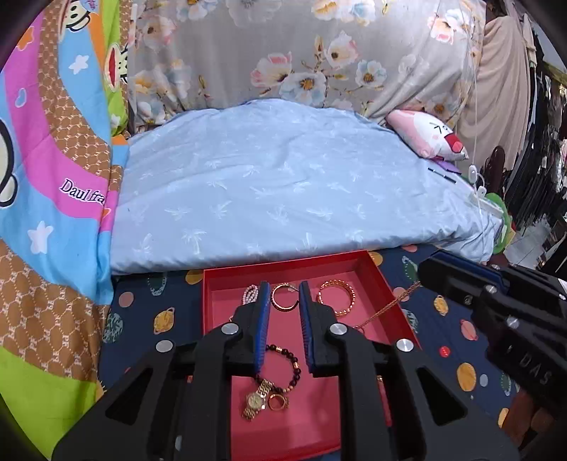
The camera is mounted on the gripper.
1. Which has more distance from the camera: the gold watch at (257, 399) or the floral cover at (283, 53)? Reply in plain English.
Between the floral cover at (283, 53) and the gold watch at (257, 399), the more distant from the lens is the floral cover.
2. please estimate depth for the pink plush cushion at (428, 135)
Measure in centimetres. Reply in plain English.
The pink plush cushion at (428, 135) is at a depth of 75.6 centimetres.
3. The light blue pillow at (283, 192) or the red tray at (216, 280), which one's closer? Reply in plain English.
Of the two, the red tray at (216, 280) and the light blue pillow at (283, 192), the one nearest the camera is the red tray.
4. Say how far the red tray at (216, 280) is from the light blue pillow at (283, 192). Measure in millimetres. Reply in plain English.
The light blue pillow at (283, 192) lies at a distance from the red tray at (216, 280) of about 231 millimetres.
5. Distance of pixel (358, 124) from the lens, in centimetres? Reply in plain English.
Pixel (358, 124) lies at roughly 92.8 centimetres from the camera.
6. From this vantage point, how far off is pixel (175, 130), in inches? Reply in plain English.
The estimated depth of pixel (175, 130) from the camera is 26.5 inches.
